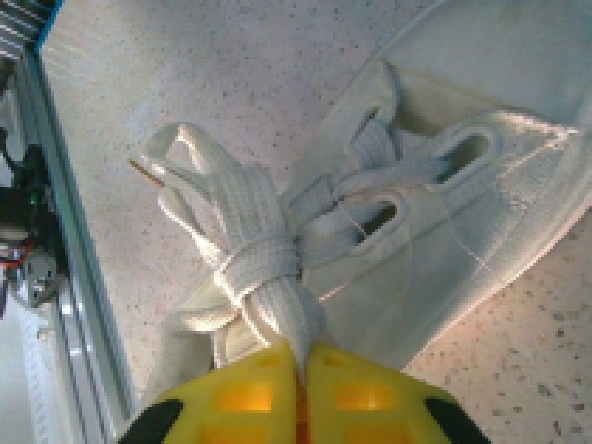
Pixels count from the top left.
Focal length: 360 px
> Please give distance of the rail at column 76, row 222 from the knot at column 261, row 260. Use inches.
About 13.4 inches.
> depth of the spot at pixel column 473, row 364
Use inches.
About 5.6 inches.
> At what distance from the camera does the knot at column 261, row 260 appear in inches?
About 3.8 inches.
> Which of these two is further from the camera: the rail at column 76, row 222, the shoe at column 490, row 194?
The rail.
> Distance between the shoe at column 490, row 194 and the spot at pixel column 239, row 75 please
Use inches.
About 7.7 inches.
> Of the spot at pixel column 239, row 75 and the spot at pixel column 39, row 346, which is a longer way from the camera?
The spot at pixel column 39, row 346.
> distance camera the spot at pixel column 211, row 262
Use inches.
About 4.1 inches.
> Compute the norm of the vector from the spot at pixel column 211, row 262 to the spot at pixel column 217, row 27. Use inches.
About 9.1 inches.
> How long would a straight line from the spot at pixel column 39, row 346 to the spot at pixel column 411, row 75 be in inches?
About 16.7 inches.
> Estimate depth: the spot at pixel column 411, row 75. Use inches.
About 4.8 inches.
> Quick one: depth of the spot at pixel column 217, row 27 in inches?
About 10.6 inches.
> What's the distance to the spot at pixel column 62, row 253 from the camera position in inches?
About 14.3 inches.
